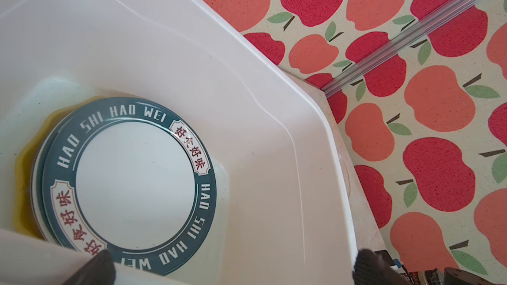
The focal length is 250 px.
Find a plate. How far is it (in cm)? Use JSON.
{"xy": [128, 189], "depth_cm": 25.9}
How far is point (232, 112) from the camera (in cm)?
32.8
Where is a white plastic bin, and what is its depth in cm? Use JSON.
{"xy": [34, 10], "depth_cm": 19.2}
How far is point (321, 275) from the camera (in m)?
0.227
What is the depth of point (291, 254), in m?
0.262
